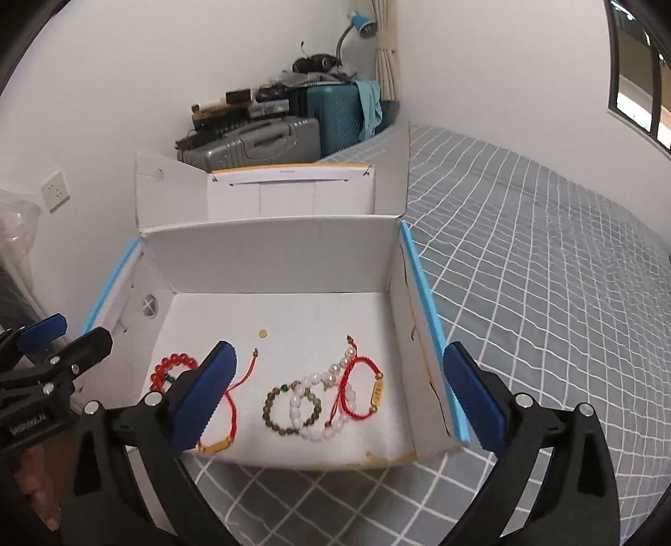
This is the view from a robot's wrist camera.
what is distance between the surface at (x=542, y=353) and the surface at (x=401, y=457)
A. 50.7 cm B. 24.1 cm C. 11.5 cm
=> B
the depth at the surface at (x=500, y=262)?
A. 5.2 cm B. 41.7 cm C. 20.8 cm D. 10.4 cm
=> B
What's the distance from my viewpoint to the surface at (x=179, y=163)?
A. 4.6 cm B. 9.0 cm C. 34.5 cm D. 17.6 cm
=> C
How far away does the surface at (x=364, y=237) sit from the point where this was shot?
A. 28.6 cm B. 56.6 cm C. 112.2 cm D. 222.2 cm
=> A
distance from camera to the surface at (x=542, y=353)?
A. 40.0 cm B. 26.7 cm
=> B
